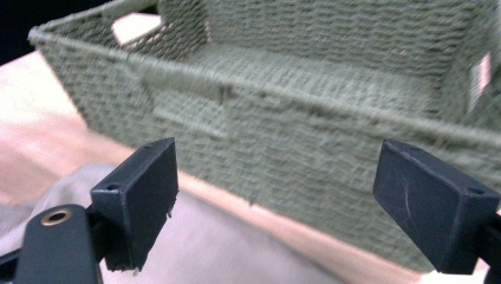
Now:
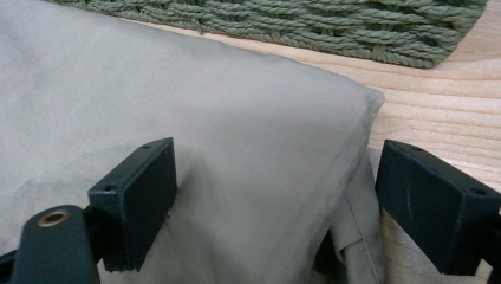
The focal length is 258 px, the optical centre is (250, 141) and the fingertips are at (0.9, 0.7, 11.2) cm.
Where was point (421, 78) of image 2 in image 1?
[413, 281]
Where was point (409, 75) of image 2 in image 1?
[403, 275]
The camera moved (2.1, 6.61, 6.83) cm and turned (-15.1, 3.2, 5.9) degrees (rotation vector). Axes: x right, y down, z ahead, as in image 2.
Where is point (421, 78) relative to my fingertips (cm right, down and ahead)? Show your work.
In image 1: (413, 281)
Lens distortion: small
With the camera's turn undone = (413, 281) rotated by (15.1, -3.2, -5.9) degrees = (389, 185)
Parallax in y = 185 - 78 = 107 px
Pixels from centre = 185 - 141 = 44 px
Depth = (focal length × move down - pixels from centre × move ahead) / parallax = (258 × 6.61 - 44 × 6.83) / 107 = (1705.38 - 300.52) / 107 = 1404.86 / 107 = 13.1 cm
Right of the camera ≈ 8.8 cm
Down from the camera ≈ -3.3 cm
Offset = (right, down, depth) - fingertips = (8.8, -3.3, 13.1) - (0.9, 0.7, 11.2) = (7.9, -4.0, 1.9) cm
Would closing now pinch that exact spot? no
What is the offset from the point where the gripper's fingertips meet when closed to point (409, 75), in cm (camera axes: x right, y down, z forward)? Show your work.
In image 1: (403, 275)
Lens distortion: small
With the camera's turn undone = (403, 275) rotated by (15.1, -3.2, -5.9) degrees = (381, 182)
Parallax in y = 182 - 75 = 107 px
Pixels from centre = 182 - 141 = 41 px
Depth = (focal length × move down - pixels from centre × move ahead) / parallax = (258 × 6.61 - 41 × 6.83) / 107 = (1705.38 - 280.03) / 107 = 1425.35 / 107 = 13.3 cm
Right of the camera ≈ 8.3 cm
Down from the camera ≈ -3.5 cm
Offset = (right, down, depth) - fingertips = (8.3, -3.5, 13.3) - (0.9, 0.7, 11.2) = (7.4, -4.2, 2.1) cm
Would closing now pinch that exact spot? no
